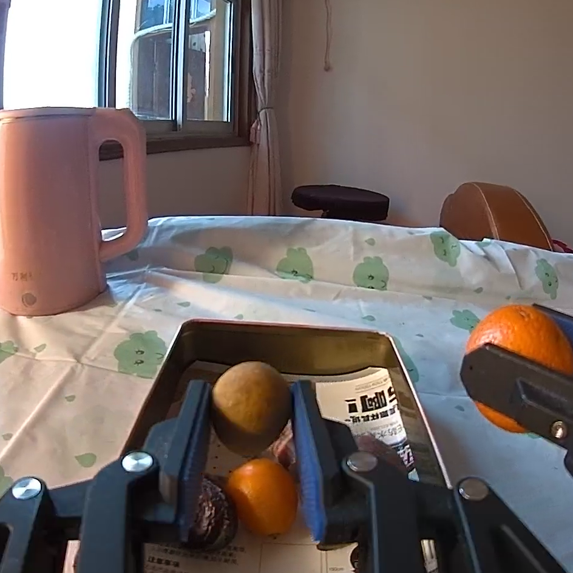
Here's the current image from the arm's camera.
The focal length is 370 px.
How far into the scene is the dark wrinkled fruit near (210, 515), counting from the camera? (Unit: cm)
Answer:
14.1 cm
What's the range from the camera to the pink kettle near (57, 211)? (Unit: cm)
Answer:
32.9 cm
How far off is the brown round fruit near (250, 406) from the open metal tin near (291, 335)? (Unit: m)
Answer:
0.160 m
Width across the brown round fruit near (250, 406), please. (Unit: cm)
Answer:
2.4 cm
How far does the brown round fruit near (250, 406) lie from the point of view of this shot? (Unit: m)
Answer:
0.105 m
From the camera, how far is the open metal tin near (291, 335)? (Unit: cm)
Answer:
26.2 cm
